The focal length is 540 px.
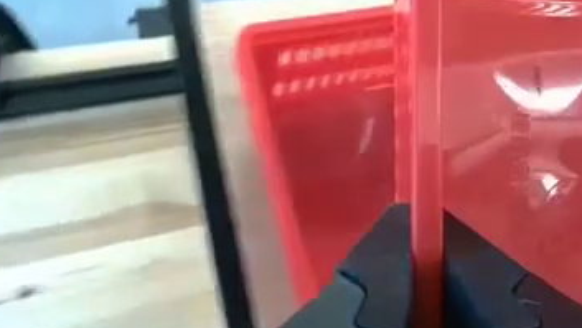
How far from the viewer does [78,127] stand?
39.1cm

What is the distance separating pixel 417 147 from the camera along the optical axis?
8.8 cm

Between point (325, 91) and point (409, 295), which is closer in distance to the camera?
point (409, 295)

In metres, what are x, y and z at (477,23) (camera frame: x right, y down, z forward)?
(0.069, -0.052, 0.189)

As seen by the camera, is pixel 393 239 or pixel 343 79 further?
pixel 343 79

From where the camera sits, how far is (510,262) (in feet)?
0.25

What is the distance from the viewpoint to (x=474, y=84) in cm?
18.9

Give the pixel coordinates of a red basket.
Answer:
(323, 107)

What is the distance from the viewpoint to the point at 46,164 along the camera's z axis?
1.257ft

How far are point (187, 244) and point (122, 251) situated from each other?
0.134ft

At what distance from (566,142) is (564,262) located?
4.6 cm

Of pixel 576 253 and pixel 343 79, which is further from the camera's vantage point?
pixel 343 79

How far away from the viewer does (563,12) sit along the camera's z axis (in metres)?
0.19

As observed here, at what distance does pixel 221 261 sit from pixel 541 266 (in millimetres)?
121

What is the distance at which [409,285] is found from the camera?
2.79 inches

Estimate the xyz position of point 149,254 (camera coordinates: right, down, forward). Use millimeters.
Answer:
(-93, 60, 381)

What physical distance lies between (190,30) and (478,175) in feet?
0.43

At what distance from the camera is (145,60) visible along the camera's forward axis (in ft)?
1.30
